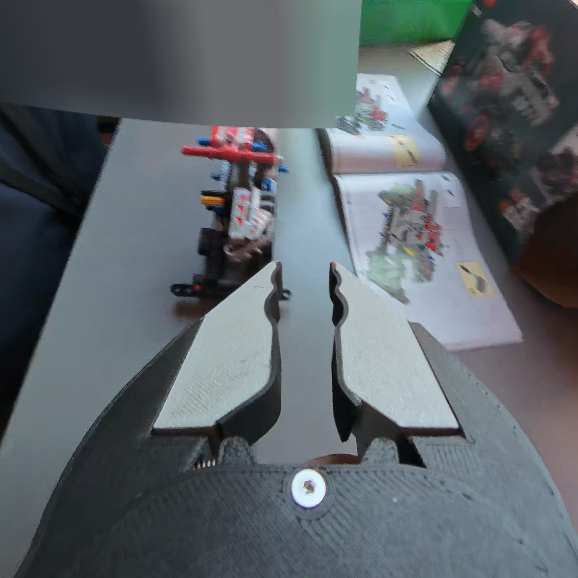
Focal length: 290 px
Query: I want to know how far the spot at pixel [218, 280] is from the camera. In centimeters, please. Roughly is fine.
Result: 21
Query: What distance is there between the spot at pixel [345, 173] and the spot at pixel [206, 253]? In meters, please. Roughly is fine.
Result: 0.17
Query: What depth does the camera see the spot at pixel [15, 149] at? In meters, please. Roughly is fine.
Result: 0.25
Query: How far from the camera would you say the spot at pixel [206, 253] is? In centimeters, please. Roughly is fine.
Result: 22
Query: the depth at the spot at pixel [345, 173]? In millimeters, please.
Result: 295
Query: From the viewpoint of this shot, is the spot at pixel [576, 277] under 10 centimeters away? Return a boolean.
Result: False
